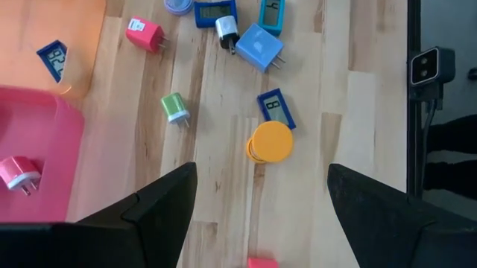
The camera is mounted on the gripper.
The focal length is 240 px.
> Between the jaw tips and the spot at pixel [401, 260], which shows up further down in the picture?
The spot at pixel [401, 260].
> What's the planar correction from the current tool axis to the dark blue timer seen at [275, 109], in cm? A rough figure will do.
4 cm right, 3 cm down.
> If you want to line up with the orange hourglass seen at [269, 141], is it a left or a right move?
Right.
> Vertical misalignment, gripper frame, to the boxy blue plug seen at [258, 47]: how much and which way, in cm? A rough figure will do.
6 cm up.
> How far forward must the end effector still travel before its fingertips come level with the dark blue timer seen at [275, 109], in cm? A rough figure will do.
Approx. 24 cm.
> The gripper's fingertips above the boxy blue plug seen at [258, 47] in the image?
No.
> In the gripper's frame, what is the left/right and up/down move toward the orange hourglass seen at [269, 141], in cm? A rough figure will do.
2 cm right, 4 cm down.
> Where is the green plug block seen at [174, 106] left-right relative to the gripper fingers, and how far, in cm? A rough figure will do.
10 cm left.
